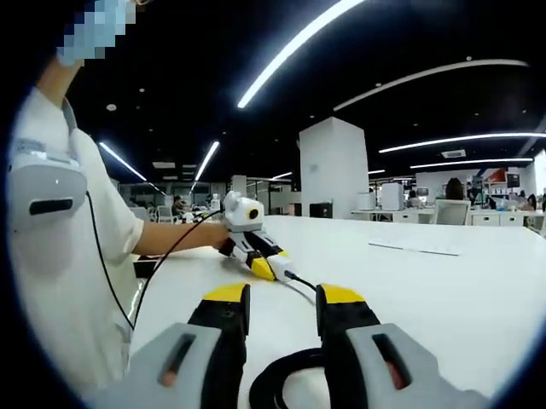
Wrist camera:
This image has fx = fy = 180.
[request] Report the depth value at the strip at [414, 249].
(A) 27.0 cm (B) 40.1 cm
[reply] (B)
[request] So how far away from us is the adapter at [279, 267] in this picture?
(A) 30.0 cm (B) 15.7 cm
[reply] (A)
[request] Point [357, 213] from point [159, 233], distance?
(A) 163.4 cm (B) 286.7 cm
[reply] (B)
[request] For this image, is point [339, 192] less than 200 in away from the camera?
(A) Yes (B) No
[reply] (A)
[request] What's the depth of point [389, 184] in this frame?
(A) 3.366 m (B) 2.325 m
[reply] (B)
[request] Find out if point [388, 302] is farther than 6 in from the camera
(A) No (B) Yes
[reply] (B)
